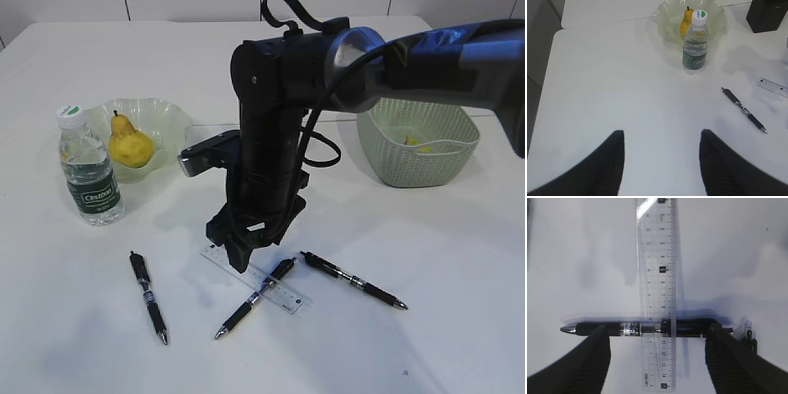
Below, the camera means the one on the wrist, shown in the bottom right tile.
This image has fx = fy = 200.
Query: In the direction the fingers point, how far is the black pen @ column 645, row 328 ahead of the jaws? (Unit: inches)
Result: 1.7in from the fingertips.
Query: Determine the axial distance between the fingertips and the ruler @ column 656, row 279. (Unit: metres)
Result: 0.047m ahead.
